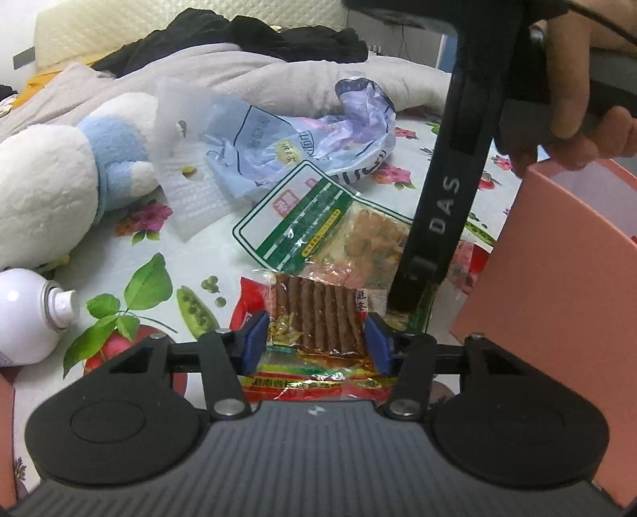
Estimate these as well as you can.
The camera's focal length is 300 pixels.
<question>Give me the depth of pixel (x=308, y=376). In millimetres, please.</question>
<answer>about 136 millimetres</answer>
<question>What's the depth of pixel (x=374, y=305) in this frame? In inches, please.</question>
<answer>about 6.7 inches</answer>
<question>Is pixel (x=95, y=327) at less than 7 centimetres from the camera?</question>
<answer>no</answer>
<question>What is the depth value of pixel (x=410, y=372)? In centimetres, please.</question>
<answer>about 7.6 centimetres</answer>
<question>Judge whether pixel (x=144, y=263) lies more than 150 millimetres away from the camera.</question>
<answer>yes</answer>
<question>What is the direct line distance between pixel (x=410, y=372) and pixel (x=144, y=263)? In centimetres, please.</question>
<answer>about 19.5 centimetres</answer>
